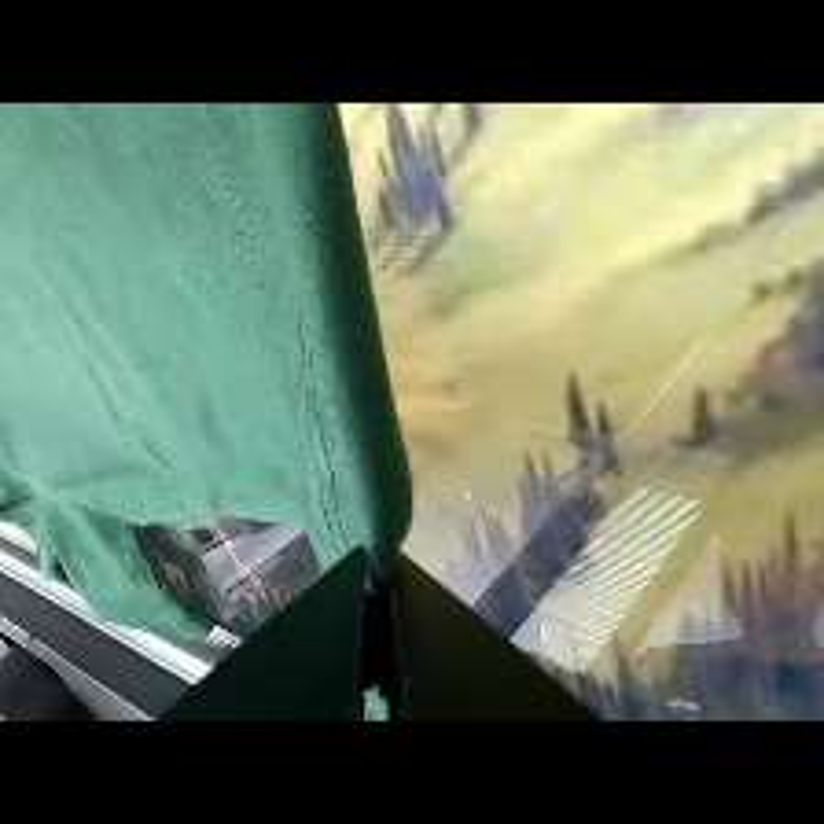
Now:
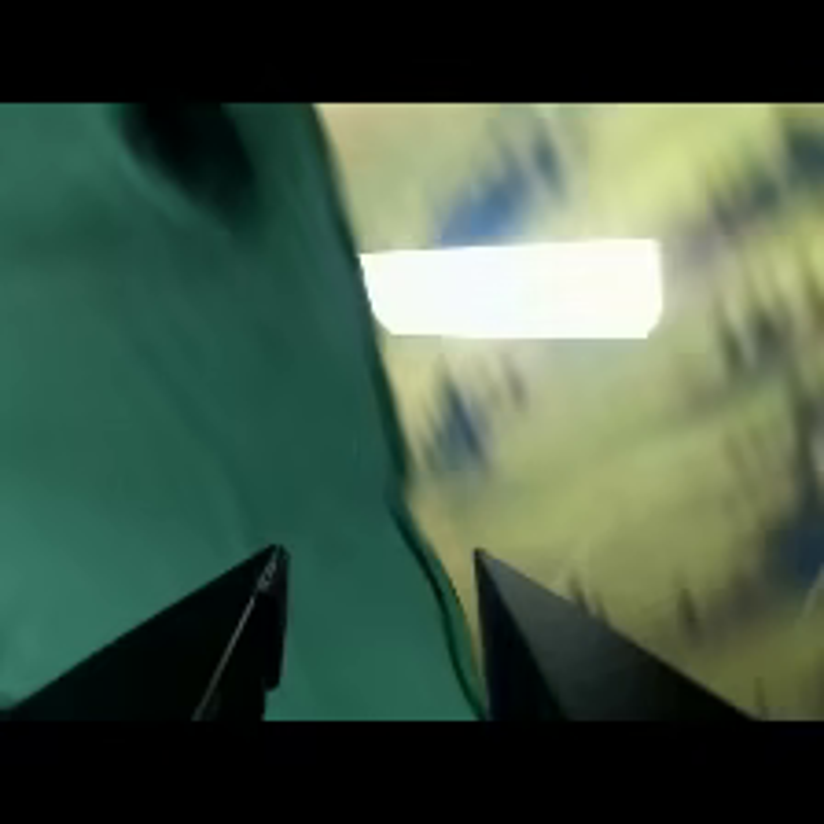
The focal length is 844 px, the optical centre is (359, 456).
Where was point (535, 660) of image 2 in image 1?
on the gripper
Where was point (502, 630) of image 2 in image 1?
on the gripper
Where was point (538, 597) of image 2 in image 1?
on the gripper
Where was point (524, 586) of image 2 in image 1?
on the gripper
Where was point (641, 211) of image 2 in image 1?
out of view
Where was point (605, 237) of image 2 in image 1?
out of view
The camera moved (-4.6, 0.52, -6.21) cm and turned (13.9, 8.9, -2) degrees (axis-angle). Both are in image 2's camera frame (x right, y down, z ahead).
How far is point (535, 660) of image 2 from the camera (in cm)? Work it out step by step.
Match in image 1: it moves with the camera, so can't triangulate
Estimated depth ≈ 12.2 cm
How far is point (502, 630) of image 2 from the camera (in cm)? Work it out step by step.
Match in image 1: it moves with the camera, so can't triangulate
Estimated depth ≈ 14.1 cm
